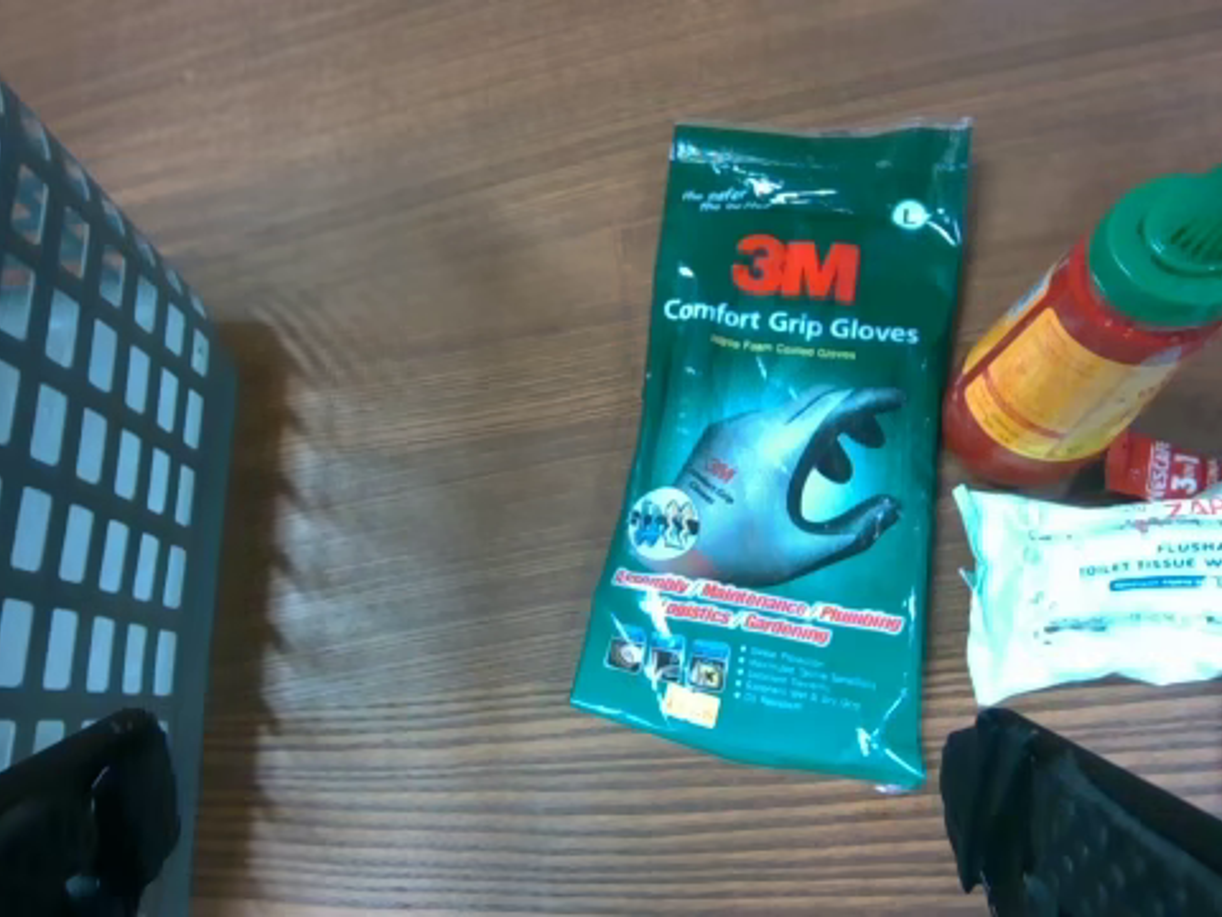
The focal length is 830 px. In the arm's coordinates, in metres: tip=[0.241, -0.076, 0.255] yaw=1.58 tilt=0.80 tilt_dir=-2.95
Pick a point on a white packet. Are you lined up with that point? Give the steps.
White packet: at (1162, 594)
Spot straight below the gripper: (683, 748)
Gap right in the picture ≈ 0.174 m
Gap up in the picture ≈ 0.053 m
Picture right, in the arm's axes = (cos(yaw), sin(yaw)) = (cos(1.58), sin(1.58)) = (-0.009, 1.000)
Picture up, in the arm's axes = (-sin(yaw), cos(yaw)) = (-1.000, -0.009)
Move = gap right × picture right + gap up × picture up = 0.174 × (-0.009, 1.000) + 0.053 × (-1.000, -0.009) = (-0.055, 0.174) m
Target = tip + move = (0.241, -0.076) + (-0.055, 0.174) = (0.186, 0.098) m
Length of the move = √((-0.055)² + 0.174²) = 0.182 m
Lined up (within 0.02 m)? 0.182 ≥ 0.02, so no
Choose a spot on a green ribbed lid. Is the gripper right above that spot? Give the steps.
Green ribbed lid: at (1185, 243)
Spot straight below the gripper: (683, 748)
Gap right in the picture ≈ 0.139 m
Gap up in the picture ≈ 0.124 m
Picture right, in the arm's axes = (cos(yaw), sin(yaw)) = (cos(1.58), sin(1.58)) = (-0.009, 1.000)
Picture up, in the arm's axes = (-sin(yaw), cos(yaw)) = (-1.000, -0.009)
Move = gap right × picture right + gap up × picture up = 0.139 × (-0.009, 1.000) + 0.124 × (-1.000, -0.009) = (-0.125, 0.138) m
Target = tip + move = (0.241, -0.076) + (-0.125, 0.138) = (0.116, 0.062) m
Length of the move = √((-0.125)² + 0.138²) = 0.186 m
Lined up (within 0.02 m)? 0.186 ≥ 0.02, so no
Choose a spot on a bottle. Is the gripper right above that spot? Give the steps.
Bottle: at (1070, 365)
Spot straight below the gripper: (683, 748)
Gap right in the picture ≈ 0.129 m
Gap up in the picture ≈ 0.115 m
Picture right, in the arm's axes = (cos(yaw), sin(yaw)) = (cos(1.58), sin(1.58)) = (-0.009, 1.000)
Picture up, in the arm's axes = (-sin(yaw), cos(yaw)) = (-1.000, -0.009)
Move = gap right × picture right + gap up × picture up = 0.129 × (-0.009, 1.000) + 0.115 × (-1.000, -0.009) = (-0.116, 0.128) m
Target = tip + move = (0.241, -0.076) + (-0.116, 0.128) = (0.125, 0.052) m
Length of the move = √((-0.116)² + 0.128²) = 0.173 m
Lined up (within 0.02 m)? 0.173 ≥ 0.02, so no
